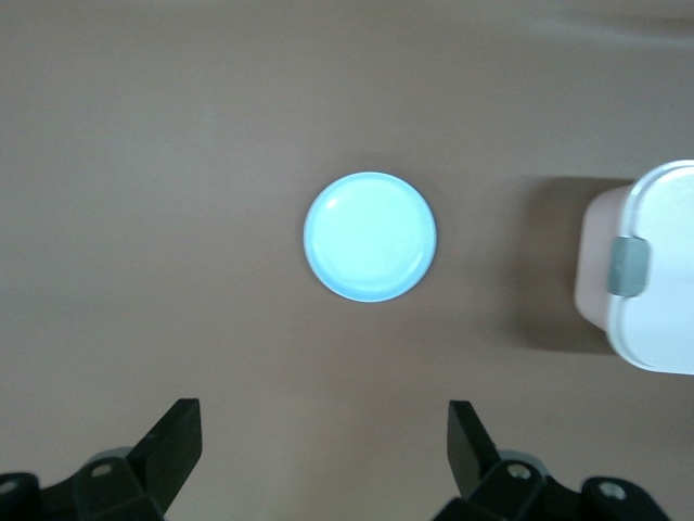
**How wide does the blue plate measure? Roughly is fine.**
Approximately 19 cm

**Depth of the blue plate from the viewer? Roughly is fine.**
Approximately 61 cm

